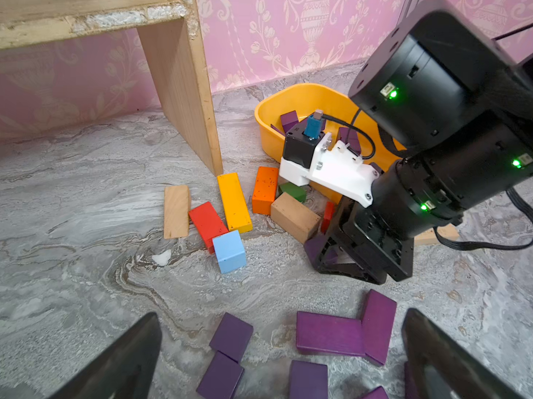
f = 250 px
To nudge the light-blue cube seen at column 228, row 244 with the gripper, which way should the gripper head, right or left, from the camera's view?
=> Left
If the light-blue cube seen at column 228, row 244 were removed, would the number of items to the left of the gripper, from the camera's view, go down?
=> Yes
